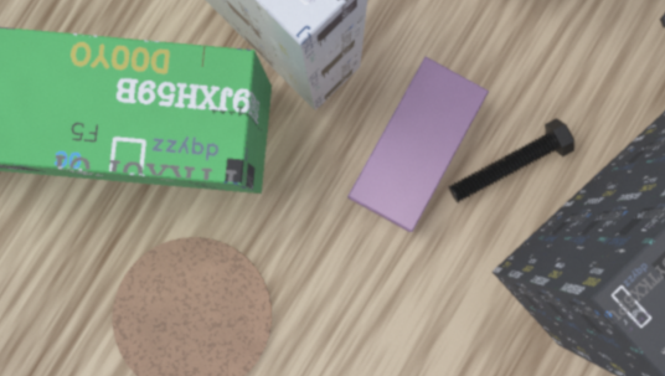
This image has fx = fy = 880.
Depth to pixel (232,290), please.
a. 35.1cm b. 50.3cm
b. 50.3cm
Depth to pixel (184,62), please.
a. 40.9cm b. 86.1cm
a. 40.9cm
Depth to the bolt at (516,160), please.
a. 27.6cm b. 49.5cm
b. 49.5cm
Depth to pixel (135,233), please.
a. 17.0cm b. 29.4cm c. 9.8cm d. 51.0cm
d. 51.0cm
Depth to pixel (561,225), please.
a. 22.4cm b. 45.9cm c. 10.9cm d. 93.9cm
b. 45.9cm
Depth to pixel (320,103), please.
a. 50.5cm b. 76.2cm
a. 50.5cm
Depth reading at pixel (262,71)?
a. 180.2cm b. 22.6cm c. 90.2cm d. 45.1cm
d. 45.1cm
